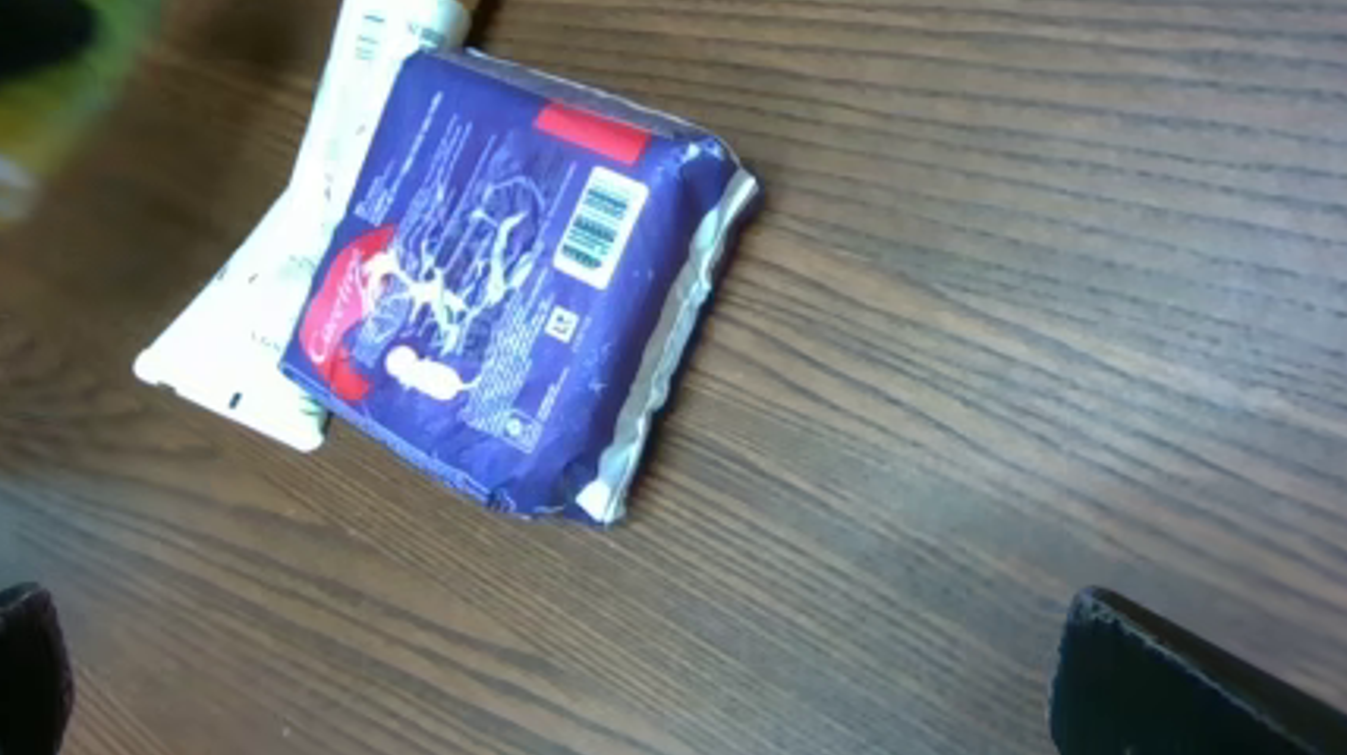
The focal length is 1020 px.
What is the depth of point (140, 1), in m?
0.355
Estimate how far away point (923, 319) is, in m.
0.309
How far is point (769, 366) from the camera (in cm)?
33.0
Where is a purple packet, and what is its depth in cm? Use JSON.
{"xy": [517, 268], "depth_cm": 31.1}
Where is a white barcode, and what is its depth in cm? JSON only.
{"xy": [615, 196], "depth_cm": 30.0}
